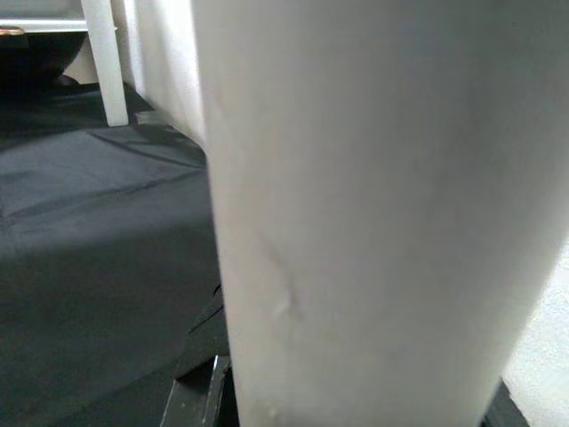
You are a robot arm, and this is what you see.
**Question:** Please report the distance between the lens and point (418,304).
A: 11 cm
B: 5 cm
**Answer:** B: 5 cm

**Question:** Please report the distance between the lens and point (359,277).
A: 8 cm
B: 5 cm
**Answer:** B: 5 cm

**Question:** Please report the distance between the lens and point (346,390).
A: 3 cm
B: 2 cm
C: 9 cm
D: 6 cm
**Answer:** D: 6 cm

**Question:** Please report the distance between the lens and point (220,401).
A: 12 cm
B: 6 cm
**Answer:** B: 6 cm

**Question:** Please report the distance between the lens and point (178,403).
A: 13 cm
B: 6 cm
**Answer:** B: 6 cm

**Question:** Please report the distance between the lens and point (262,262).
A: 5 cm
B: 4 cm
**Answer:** A: 5 cm

